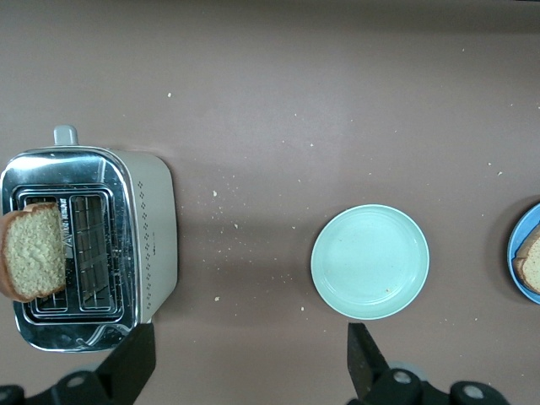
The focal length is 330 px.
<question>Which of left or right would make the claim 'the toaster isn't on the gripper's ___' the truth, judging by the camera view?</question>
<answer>Right.</answer>
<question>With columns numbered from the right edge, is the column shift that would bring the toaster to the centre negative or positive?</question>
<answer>Negative.</answer>
